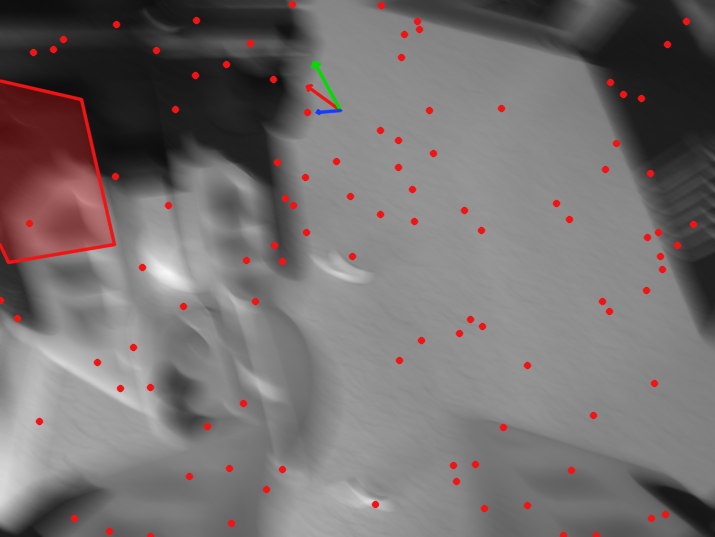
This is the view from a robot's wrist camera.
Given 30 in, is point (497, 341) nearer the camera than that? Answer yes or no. Yes
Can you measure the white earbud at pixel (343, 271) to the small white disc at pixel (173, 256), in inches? 5.9
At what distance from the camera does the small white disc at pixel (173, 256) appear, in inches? 14.0
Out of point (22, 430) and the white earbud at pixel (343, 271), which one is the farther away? white earbud at pixel (343, 271)
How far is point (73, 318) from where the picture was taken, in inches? 4.0
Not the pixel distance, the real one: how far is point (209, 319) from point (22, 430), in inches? 11.1
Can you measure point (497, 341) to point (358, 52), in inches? 15.7
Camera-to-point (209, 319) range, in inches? 4.3
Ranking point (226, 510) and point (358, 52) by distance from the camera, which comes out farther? point (358, 52)
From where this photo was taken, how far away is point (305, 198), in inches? 17.4
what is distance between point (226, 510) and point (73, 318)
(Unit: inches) 2.7
